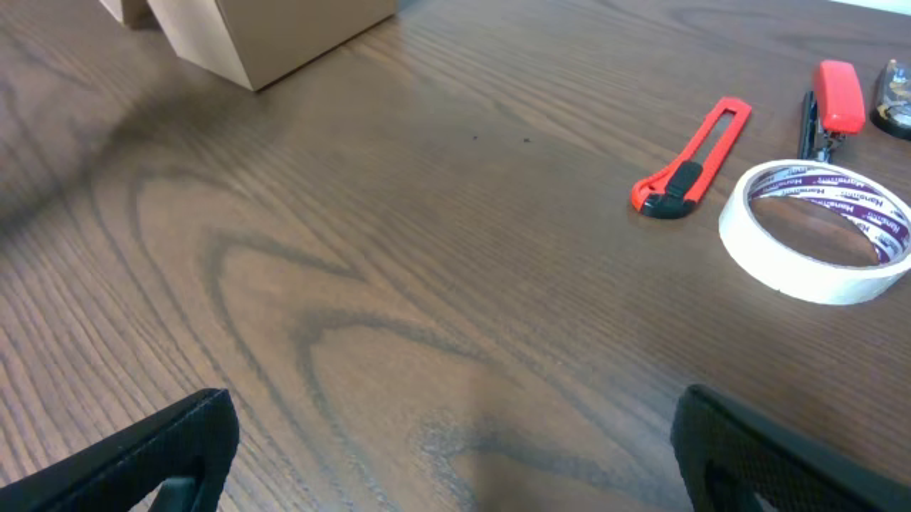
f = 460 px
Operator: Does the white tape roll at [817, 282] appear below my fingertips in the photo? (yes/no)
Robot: No.
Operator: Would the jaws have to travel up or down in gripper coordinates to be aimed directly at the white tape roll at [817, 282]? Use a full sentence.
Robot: In the end effector's frame, pointing straight at the white tape roll at [817, 282] requires the gripper to move down.
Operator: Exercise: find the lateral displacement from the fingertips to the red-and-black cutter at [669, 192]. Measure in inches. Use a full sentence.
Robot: The side offset from the fingertips to the red-and-black cutter at [669, 192] works out to 5.3 inches to the right.
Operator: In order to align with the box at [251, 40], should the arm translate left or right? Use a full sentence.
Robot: To grasp the box at [251, 40], the jaws have to slide left.
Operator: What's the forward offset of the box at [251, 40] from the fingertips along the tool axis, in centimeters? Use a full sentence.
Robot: Along the gripper's pointing direction, the box at [251, 40] lies ahead of the fingertips by 34.8 centimeters.
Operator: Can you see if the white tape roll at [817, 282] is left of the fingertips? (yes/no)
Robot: no
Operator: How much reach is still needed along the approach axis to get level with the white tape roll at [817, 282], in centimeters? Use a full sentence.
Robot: Depth-wise, along the approach, the white tape roll at [817, 282] lies in front of the fingers by 13.6 centimeters.
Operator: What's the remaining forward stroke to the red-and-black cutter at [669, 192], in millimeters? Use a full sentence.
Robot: Looking down the gripper's axis, the fingertips are behind the red-and-black cutter at [669, 192] by 204 millimeters.
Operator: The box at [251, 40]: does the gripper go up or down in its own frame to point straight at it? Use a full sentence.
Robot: In the tool frame, pointing straight at the box at [251, 40] requires the gripper to move up.
